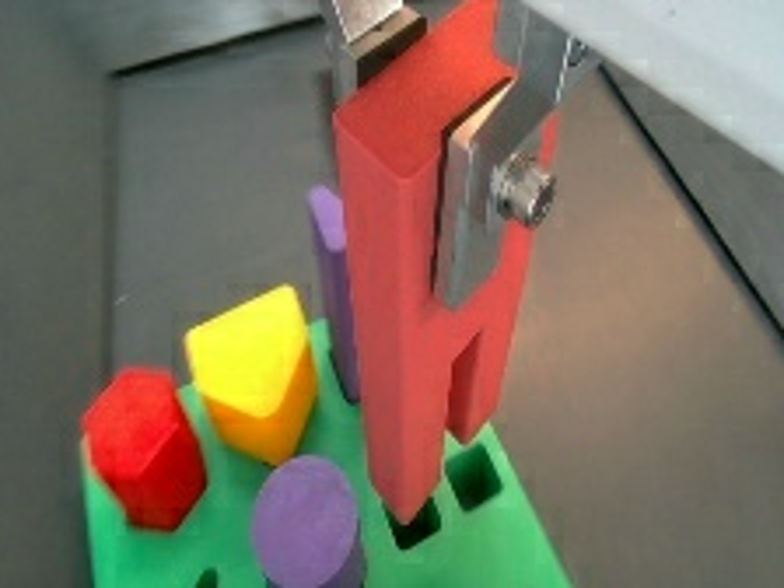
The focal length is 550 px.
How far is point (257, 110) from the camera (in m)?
0.56
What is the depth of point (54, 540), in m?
0.33
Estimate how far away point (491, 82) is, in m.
0.13
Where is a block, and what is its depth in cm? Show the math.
Location: (250, 365)
Edges: (206, 408), (312, 361)
Size in the image = √((312 − 206)² + (408 − 361)²) = 116 px
True size ≈ 5.9 cm
Distance from the camera = focal length × true size / size in the image = 550 × 5.9 / 116 = 28.0 cm
